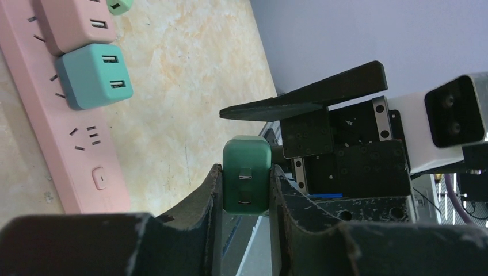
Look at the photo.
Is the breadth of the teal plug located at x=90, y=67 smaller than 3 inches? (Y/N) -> Y
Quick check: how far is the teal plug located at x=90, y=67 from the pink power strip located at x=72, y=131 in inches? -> Estimated: 2.2 inches.
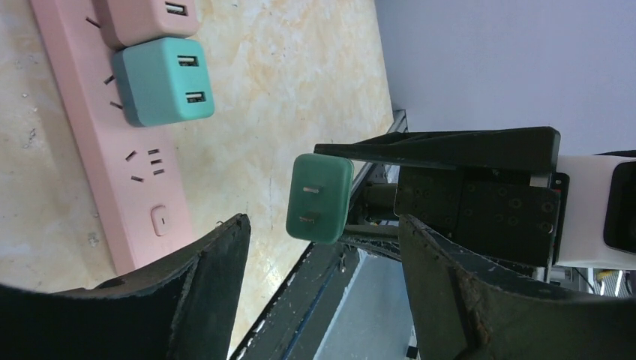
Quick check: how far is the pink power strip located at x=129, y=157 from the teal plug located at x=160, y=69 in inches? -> Estimated: 2.3 inches.
